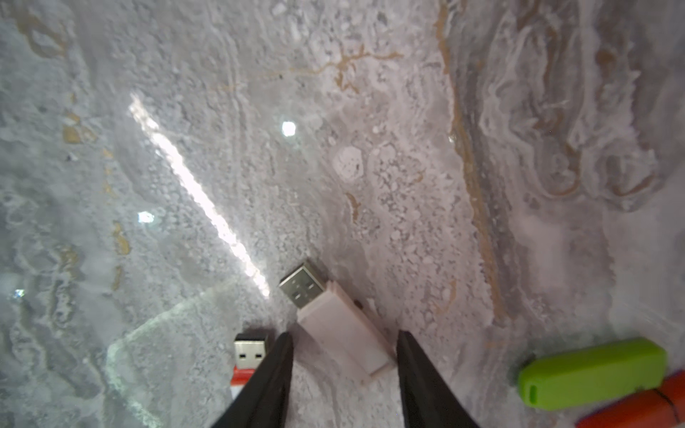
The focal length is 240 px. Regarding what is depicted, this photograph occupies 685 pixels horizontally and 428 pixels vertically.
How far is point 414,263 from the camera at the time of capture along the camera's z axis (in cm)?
9.0

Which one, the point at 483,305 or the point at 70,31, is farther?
the point at 483,305

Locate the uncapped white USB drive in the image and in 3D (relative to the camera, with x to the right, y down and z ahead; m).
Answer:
(334, 318), at (-0.003, 0.036, 0.085)

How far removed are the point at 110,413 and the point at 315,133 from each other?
0.142 meters

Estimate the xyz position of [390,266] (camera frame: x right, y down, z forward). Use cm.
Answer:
(1.8, 2.0, 9.0)

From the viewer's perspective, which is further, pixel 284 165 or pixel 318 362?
pixel 318 362

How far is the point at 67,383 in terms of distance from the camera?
9.8cm

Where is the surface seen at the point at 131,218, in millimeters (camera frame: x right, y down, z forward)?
(-71, 3, 81)

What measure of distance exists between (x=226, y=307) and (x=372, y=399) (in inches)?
2.95

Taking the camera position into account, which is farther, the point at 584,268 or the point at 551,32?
the point at 584,268

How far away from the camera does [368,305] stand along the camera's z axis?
94mm

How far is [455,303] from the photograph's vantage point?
0.314ft

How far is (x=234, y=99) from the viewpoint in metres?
0.072

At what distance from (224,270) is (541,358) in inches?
5.41

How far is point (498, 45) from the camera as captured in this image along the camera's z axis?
7.1 cm

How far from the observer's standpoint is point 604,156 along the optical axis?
0.269 feet

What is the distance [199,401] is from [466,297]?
0.120 meters

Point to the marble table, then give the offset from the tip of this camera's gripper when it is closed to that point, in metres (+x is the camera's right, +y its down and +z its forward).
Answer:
[370,148], offset (0.008, -0.069, -0.017)

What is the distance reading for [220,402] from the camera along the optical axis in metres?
0.104
